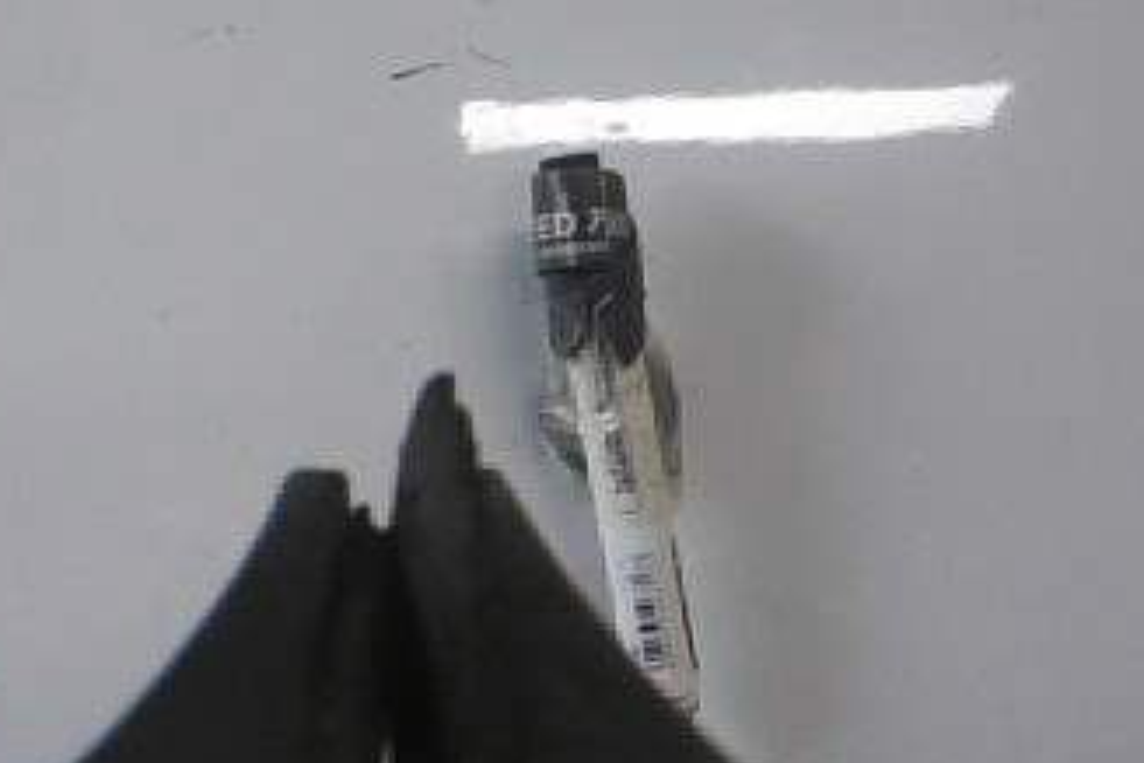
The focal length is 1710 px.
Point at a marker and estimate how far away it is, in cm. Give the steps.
Pixel: (620, 414)
Opposite edges: (552, 440), (674, 429)
Apparent size = √((674 - 552)² + (440 - 429)²) = 122 px
Actual size ≈ 2.5 cm
Depth = focal length × actual size / apparent size = 1710 × 2.5 / 122 = 35.0 cm
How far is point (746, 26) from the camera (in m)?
0.373
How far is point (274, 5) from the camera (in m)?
0.371
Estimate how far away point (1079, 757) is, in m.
0.369
